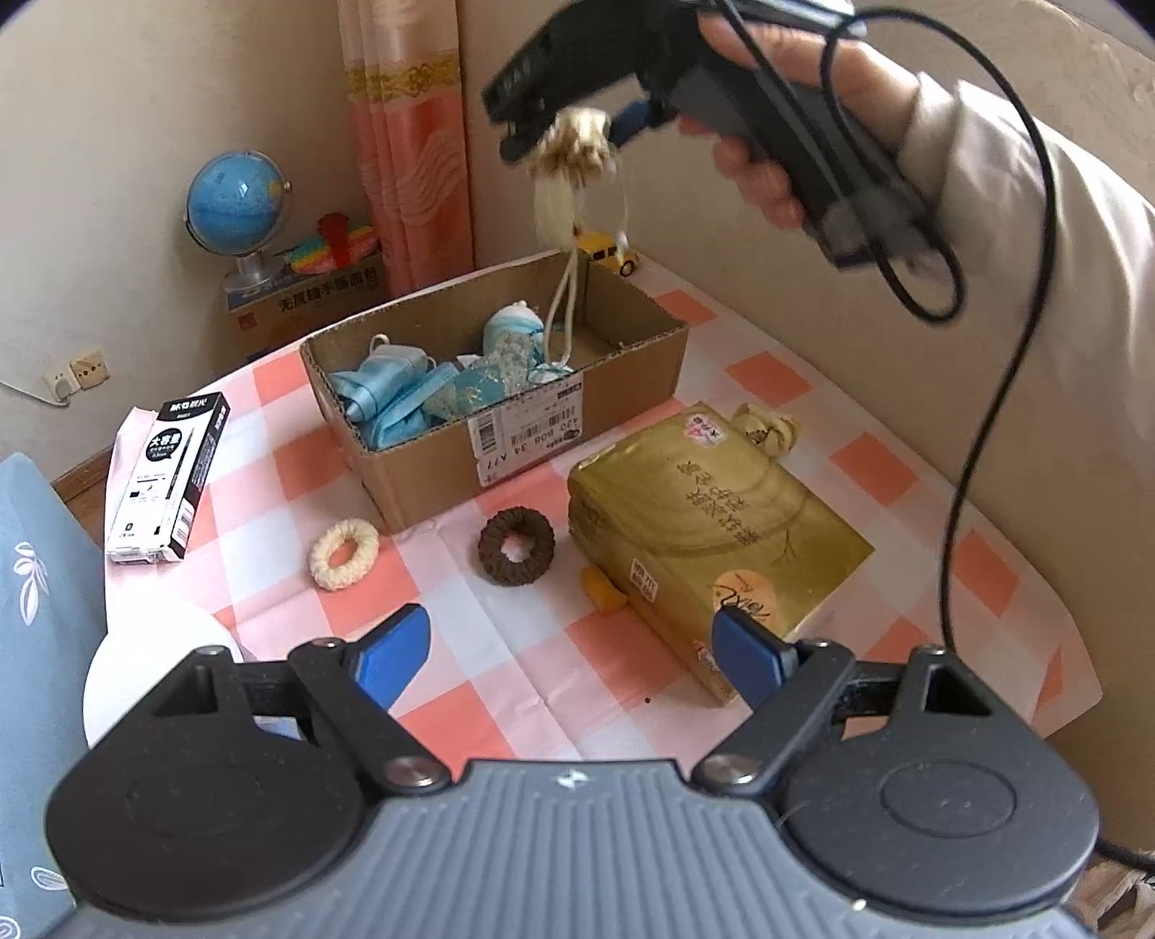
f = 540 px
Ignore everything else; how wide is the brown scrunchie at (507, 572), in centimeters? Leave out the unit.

4.2

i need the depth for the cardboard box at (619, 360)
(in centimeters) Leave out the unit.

31.6

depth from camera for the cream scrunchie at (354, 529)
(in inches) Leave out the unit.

11.6

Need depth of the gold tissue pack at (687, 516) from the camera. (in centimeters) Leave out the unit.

24.3

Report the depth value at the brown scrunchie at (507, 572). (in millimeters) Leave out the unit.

280

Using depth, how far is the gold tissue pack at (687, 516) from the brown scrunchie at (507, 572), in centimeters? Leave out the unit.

10.0

